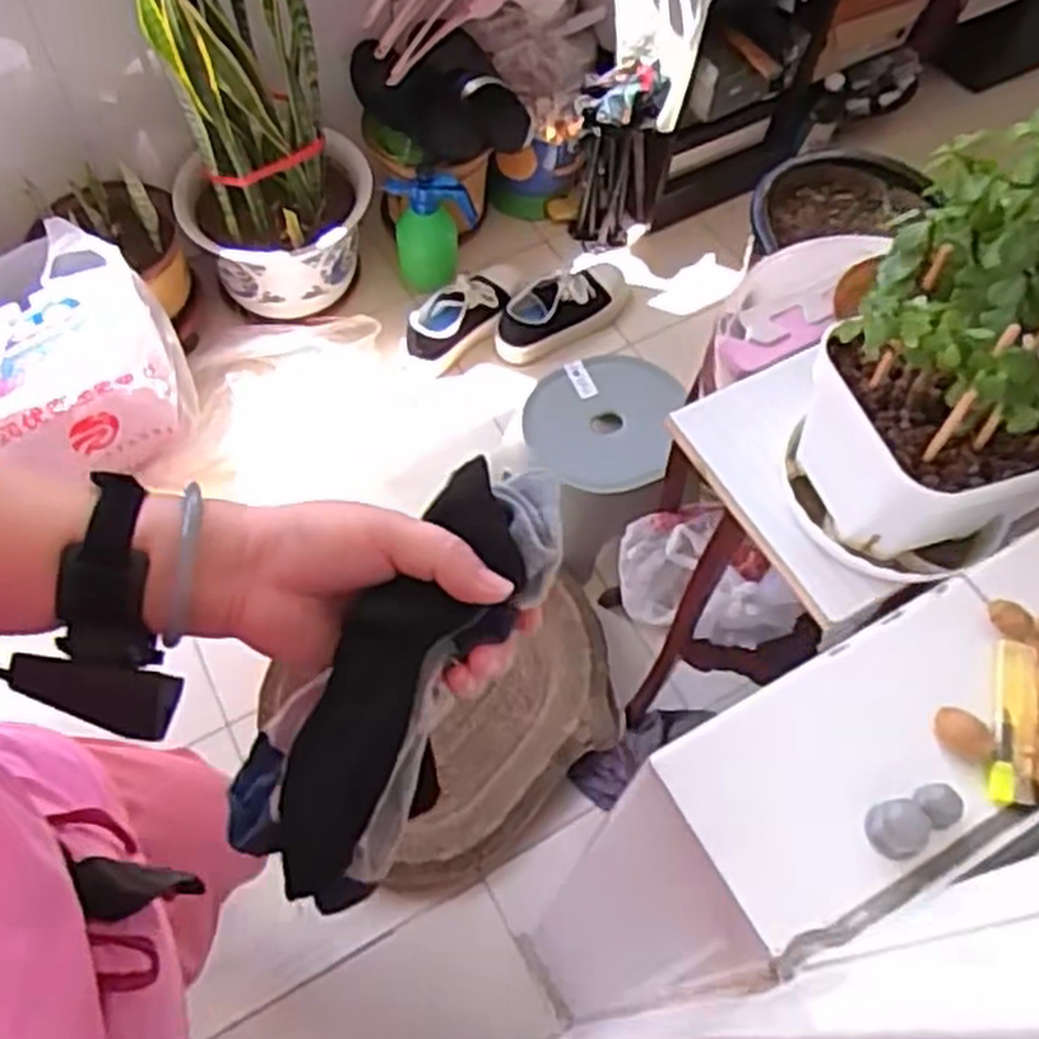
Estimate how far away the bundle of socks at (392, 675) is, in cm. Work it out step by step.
Edges: (553, 485), (285, 894)
Physical size across the line of sight ≈ 21.2 cm
Size in pixels = √((553 - 285)² + (894 - 485)²) = 489 px
Focal length ≈ 960 px
Depth = focal length · physical size / size in pixels = 960 · 21.2 / 489 = 41.6 cm
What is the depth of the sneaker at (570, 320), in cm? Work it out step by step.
Edges: (494, 343), (625, 279)
Physical size across the line of sight ≈ 25.0 cm
Size in pixels = √((625 - 494)² + (343 - 279)²) = 146 px
Depth = focal length · physical size / size in pixels = 960 · 25.0 / 146 = 164.4 cm
